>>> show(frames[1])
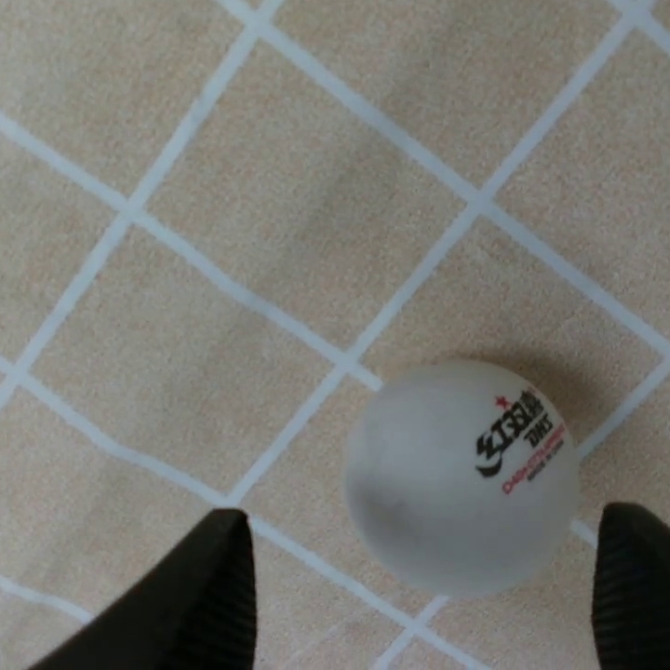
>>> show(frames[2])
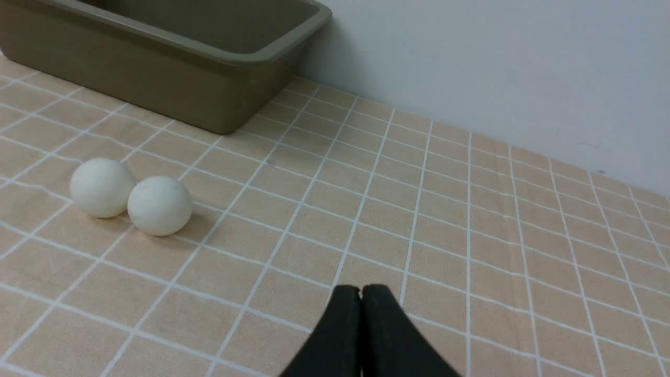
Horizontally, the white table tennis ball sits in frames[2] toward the left.
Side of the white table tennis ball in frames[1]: right.
